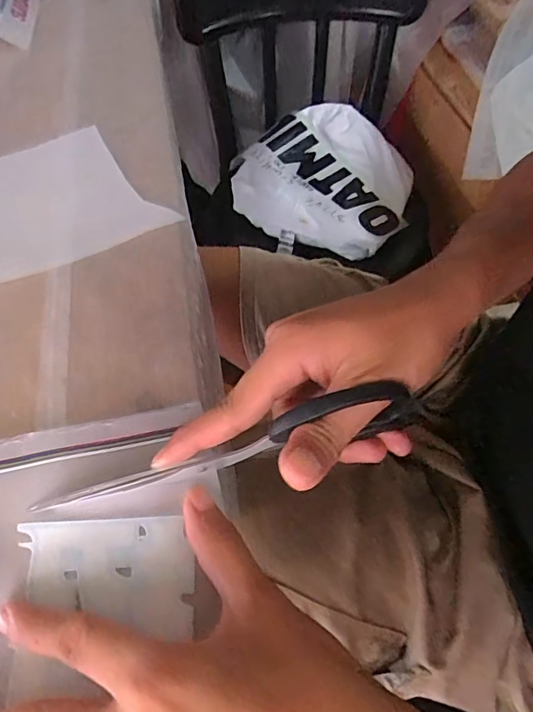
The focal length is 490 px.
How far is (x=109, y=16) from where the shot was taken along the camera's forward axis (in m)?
0.538

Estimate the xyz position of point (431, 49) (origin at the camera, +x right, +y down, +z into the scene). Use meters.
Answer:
(0.285, -0.531, 0.850)

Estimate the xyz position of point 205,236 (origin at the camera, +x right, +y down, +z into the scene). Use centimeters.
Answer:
(-10.5, -20.7, 84.8)

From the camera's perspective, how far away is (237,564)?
211mm

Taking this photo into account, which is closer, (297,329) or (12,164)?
(297,329)

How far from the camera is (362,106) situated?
3.009 ft

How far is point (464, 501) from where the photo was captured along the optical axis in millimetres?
365

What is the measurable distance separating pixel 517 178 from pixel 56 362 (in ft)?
1.116

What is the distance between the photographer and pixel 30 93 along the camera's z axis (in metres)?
0.447

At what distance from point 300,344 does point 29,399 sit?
0.159m

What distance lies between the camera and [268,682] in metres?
0.169

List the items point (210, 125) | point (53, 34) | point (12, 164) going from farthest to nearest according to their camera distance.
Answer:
point (210, 125), point (53, 34), point (12, 164)

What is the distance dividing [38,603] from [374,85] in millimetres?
949

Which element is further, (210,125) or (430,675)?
(210,125)

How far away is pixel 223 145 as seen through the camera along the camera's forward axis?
97.3 centimetres

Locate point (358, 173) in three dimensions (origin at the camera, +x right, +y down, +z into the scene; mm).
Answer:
(163, -324, 871)

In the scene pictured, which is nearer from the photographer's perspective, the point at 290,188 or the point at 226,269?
the point at 226,269

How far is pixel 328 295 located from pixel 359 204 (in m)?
0.417

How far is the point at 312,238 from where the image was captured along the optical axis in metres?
0.807

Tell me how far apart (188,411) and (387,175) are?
2.494ft

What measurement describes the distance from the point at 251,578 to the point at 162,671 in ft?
0.162

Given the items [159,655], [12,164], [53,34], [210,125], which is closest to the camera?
[159,655]

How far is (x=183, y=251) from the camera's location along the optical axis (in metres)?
0.336
